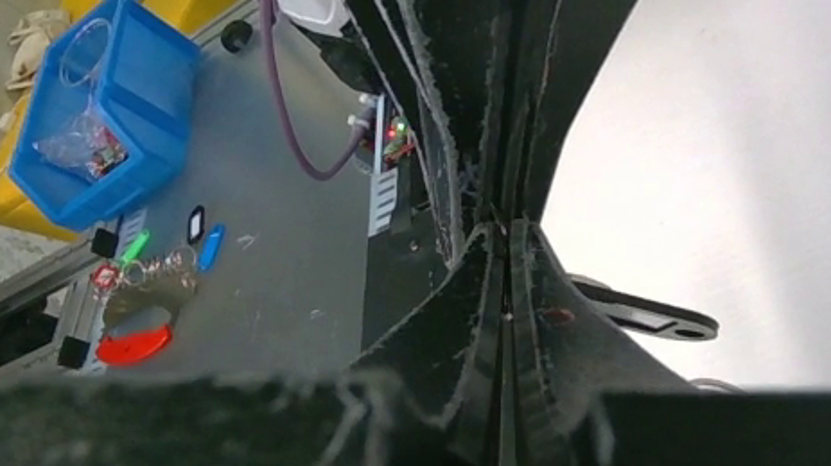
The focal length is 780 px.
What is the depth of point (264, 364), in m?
0.602
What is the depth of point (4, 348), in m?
0.863
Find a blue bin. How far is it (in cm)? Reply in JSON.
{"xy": [121, 63], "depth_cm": 82.2}
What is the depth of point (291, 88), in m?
0.787
